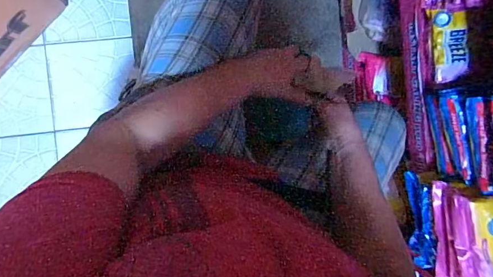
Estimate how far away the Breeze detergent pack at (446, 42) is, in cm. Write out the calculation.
Opposite edges: (446, 9), (451, 82)
Actual size ~ 12.3 cm
Apparent size = sqrt((451 - 446)**2 + (82 - 9)**2) = 73 px
Focal length ~ 380 px
Distance = focal length * actual size / apparent size = 380 * 12.3 / 73 = 64.0 cm
